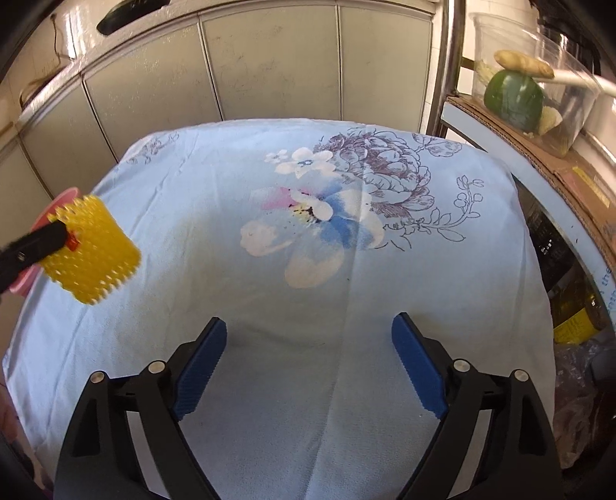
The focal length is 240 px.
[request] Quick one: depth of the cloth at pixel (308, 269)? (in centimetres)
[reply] 14.4 cm.
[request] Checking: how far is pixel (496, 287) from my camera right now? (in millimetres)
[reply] It's about 119 mm away.
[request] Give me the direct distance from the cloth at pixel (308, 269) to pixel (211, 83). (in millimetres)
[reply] Approximately 686 mm.
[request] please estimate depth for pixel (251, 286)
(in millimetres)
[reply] It's about 140 mm away.
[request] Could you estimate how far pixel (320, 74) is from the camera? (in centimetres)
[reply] It's 58.5 cm away.
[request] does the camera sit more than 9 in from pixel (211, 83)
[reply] yes
